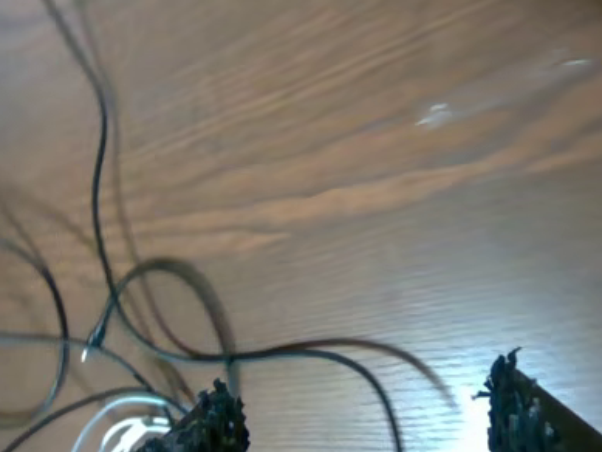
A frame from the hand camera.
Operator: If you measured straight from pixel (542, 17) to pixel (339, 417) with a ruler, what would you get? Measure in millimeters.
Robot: roughly 249 mm
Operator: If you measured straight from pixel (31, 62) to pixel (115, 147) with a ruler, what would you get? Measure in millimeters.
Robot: roughly 116 mm
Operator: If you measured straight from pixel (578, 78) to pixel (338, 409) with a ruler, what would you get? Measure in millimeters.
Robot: roughly 228 mm
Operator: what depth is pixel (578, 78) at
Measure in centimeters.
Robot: roughly 22.8 cm
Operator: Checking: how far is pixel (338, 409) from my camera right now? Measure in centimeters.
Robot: roughly 30.8 cm
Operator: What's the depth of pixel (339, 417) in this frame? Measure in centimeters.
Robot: roughly 30.8 cm
